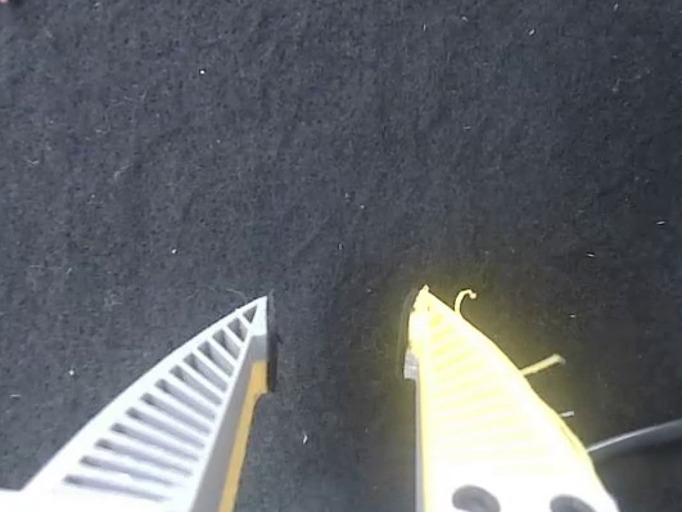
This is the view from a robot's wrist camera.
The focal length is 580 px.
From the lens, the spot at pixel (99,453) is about 8.1 centimetres away.
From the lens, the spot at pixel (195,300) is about 15.7 centimetres away.
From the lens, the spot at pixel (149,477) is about 7.8 centimetres away.
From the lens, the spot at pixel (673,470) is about 14.5 centimetres away.
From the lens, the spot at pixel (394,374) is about 15.2 centimetres away.
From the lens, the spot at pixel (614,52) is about 15.9 centimetres away.
